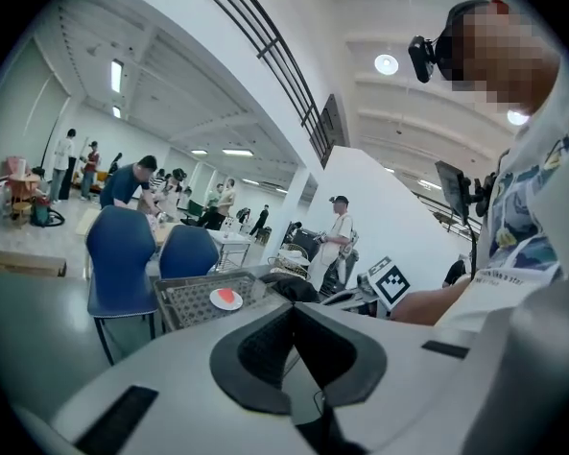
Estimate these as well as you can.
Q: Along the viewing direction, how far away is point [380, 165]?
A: 10.4 feet
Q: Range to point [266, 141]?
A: 10.4 feet
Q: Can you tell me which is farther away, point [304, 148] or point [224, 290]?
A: Point [304, 148]
